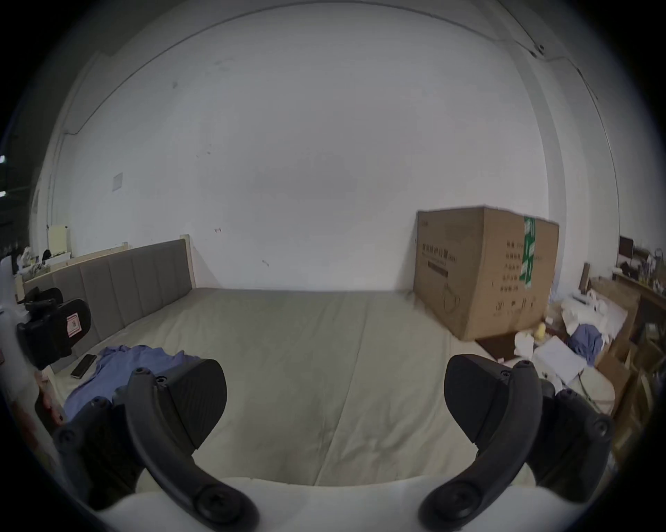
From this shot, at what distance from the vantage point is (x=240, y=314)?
0.84 metres

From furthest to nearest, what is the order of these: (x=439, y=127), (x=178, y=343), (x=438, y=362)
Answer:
1. (x=439, y=127)
2. (x=178, y=343)
3. (x=438, y=362)

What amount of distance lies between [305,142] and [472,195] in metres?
1.12

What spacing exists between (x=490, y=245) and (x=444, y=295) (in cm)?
32.9

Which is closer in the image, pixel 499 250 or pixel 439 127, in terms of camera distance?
pixel 499 250

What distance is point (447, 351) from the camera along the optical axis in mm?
547

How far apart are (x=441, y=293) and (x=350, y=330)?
44.4 cm

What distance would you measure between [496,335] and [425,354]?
36.3 centimetres

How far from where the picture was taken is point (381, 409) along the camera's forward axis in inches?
14.29

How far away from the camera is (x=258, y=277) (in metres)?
1.19

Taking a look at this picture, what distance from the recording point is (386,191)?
1066 millimetres

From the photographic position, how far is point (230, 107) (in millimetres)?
943

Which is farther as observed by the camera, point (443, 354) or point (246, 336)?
point (246, 336)

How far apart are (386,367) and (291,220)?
916 millimetres

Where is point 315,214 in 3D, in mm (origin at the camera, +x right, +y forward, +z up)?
(-96, 1108, 299)

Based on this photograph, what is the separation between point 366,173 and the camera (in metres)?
1.05

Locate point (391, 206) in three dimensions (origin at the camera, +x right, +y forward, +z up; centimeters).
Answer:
(34.3, 108.7, 34.8)

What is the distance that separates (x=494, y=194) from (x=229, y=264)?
189.4cm

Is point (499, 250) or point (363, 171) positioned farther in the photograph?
point (363, 171)

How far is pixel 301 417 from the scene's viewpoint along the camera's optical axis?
34.5 cm

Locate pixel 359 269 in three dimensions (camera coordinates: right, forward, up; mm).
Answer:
(159, 1173, -19)

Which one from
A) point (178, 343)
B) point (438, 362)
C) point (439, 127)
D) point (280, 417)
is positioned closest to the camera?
point (280, 417)

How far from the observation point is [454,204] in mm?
1064
